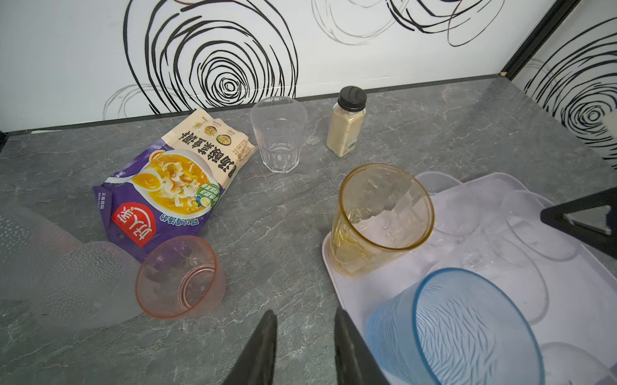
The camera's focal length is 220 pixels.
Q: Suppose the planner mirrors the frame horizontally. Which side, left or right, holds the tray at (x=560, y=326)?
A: left
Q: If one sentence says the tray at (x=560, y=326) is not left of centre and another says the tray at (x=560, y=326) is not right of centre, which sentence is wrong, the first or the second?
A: the second
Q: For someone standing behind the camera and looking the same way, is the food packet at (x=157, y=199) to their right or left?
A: left
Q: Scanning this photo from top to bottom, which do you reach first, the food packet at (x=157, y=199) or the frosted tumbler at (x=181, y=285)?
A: the food packet
